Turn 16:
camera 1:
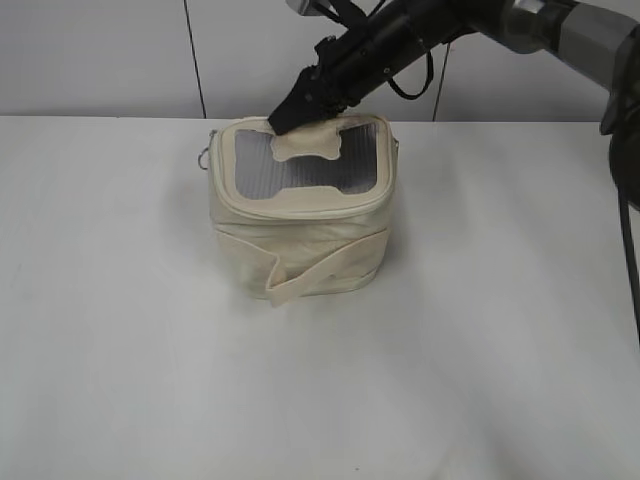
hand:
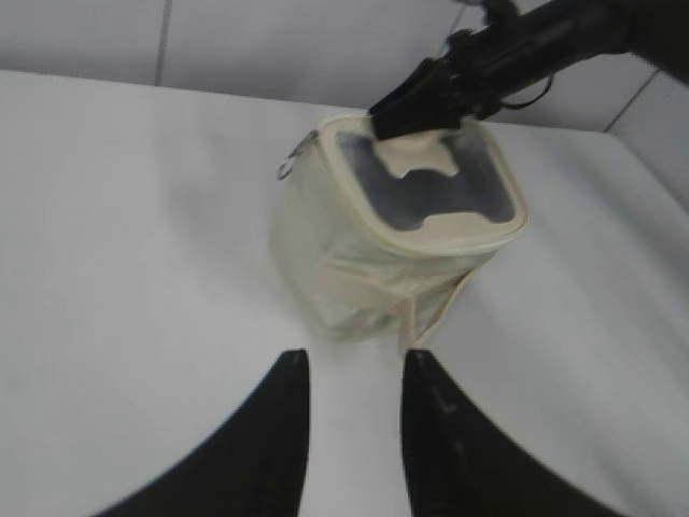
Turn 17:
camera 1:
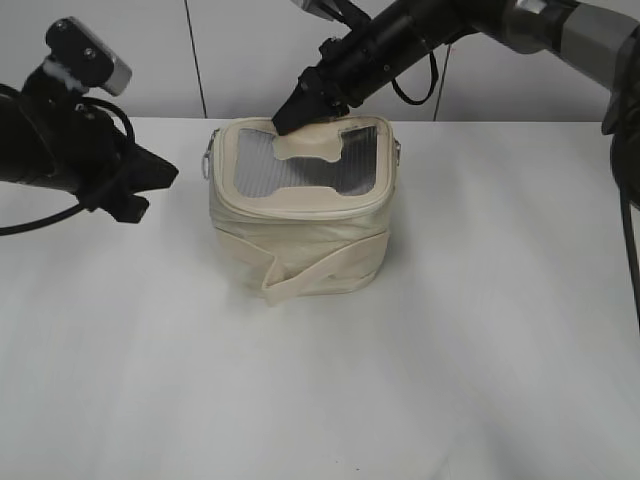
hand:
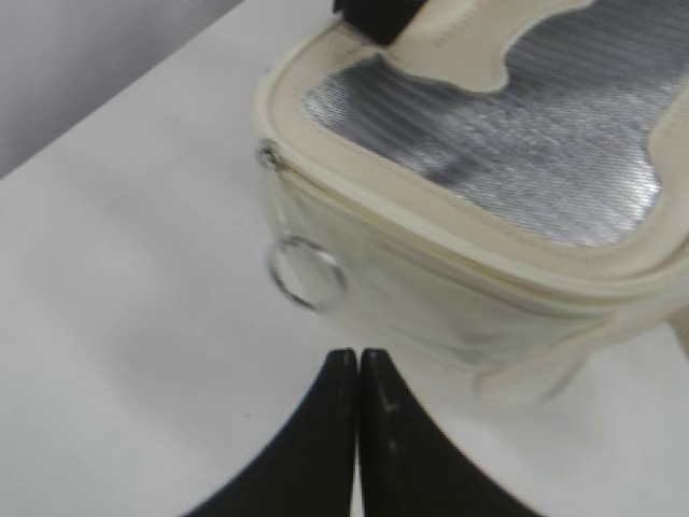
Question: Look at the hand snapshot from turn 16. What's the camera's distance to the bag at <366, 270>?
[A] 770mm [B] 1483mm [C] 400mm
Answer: C

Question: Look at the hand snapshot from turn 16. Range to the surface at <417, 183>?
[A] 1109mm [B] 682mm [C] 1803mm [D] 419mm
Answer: D

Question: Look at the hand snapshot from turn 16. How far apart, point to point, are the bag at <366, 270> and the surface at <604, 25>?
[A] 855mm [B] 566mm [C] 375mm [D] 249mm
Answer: D

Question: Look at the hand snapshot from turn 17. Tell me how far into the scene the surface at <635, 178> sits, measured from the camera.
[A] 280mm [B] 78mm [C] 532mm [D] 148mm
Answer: D

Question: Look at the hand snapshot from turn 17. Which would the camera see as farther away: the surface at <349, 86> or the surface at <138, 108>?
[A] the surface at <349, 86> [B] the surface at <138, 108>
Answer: B

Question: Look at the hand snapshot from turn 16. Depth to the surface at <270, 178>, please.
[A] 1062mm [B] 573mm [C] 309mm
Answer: B

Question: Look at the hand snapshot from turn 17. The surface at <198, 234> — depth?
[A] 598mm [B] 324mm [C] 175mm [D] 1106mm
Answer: B

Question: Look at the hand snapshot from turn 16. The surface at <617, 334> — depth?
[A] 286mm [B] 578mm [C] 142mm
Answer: B

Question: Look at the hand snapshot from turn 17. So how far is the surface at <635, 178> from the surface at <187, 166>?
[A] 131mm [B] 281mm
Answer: B

